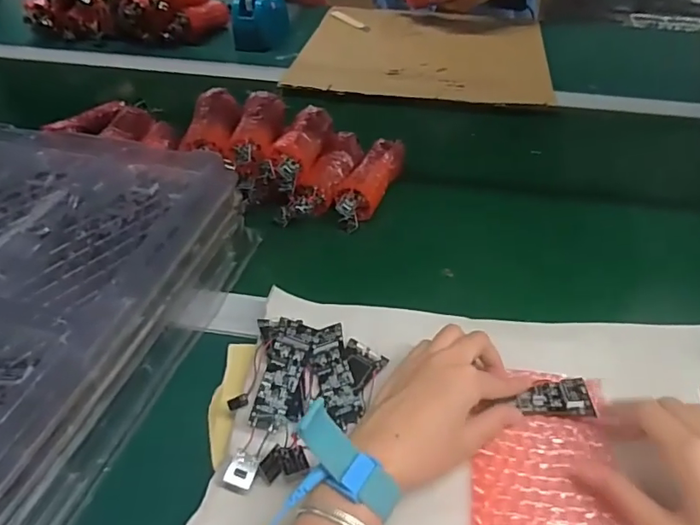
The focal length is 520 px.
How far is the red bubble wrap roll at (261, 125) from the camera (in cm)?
54.7
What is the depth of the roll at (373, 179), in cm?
54.5
